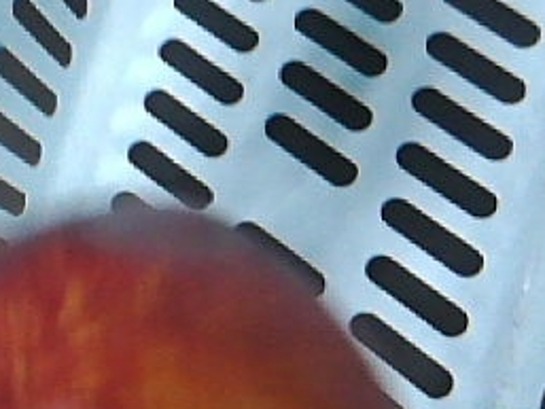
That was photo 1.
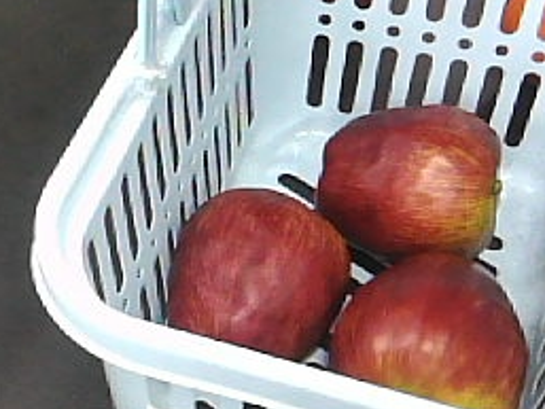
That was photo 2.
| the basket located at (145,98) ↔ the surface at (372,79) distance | 17 cm |
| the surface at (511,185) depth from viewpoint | 52 cm |
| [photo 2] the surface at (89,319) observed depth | 29 cm |
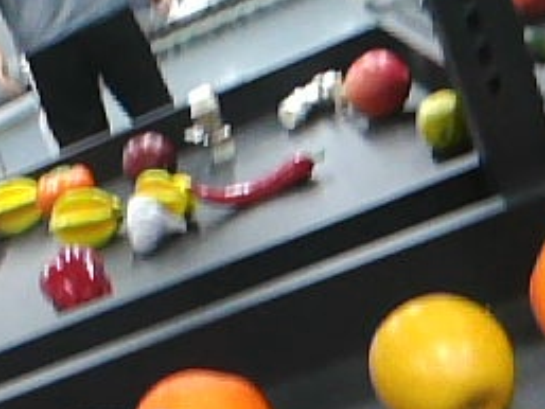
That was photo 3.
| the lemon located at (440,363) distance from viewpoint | 63 cm |
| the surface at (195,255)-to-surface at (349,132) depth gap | 21 cm |
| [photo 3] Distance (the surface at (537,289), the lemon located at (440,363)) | 9 cm |
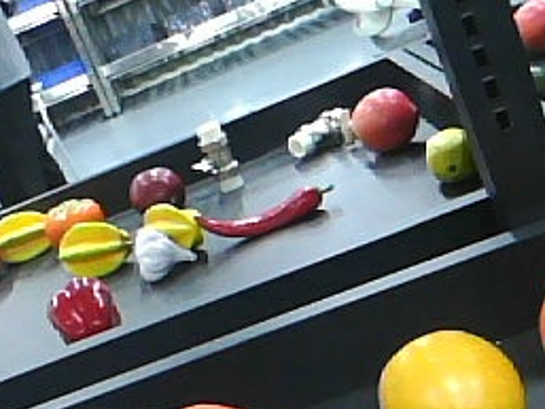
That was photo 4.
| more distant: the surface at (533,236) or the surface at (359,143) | the surface at (359,143) |
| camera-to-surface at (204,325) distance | 90 cm |
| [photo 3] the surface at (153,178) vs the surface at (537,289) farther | the surface at (153,178) |
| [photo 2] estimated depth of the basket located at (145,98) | 37 cm |
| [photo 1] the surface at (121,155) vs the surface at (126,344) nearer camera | the surface at (126,344) |
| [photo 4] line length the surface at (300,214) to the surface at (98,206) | 36 cm |
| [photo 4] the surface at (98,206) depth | 146 cm |
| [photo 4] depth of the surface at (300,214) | 122 cm |
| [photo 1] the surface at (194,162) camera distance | 32 cm |
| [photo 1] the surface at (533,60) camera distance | 33 cm |
